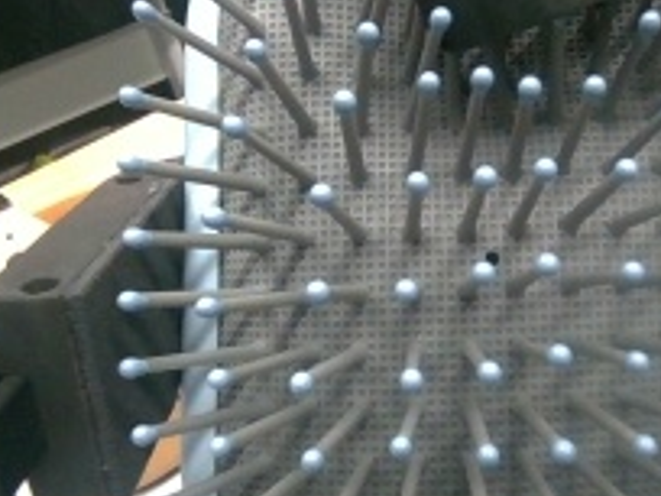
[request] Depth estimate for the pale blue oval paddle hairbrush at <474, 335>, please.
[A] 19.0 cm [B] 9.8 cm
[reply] B
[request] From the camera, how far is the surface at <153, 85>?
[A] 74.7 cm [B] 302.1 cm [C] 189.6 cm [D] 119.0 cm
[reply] C
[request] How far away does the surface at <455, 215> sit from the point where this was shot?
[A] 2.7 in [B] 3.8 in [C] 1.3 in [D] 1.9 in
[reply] B
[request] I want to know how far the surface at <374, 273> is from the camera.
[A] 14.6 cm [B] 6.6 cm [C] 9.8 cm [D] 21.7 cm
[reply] C
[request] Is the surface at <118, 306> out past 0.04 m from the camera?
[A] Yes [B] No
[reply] A
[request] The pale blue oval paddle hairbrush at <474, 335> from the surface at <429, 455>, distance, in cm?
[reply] 1.8 cm.
